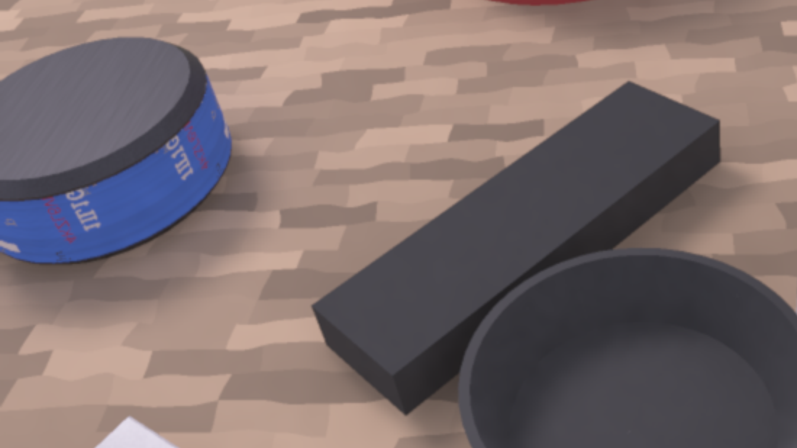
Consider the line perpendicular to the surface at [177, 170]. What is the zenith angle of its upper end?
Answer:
Approximately 90°.
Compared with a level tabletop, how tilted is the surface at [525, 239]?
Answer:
Approximately 0°.
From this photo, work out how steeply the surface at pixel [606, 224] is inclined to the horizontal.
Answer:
Approximately 90°.
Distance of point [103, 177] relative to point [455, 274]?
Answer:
Approximately 11 centimeters.
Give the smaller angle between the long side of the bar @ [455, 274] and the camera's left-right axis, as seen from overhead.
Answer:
Approximately 38°.
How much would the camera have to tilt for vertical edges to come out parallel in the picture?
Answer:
Approximately 40°.
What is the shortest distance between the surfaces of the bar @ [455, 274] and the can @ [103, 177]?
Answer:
Approximately 8 centimeters.
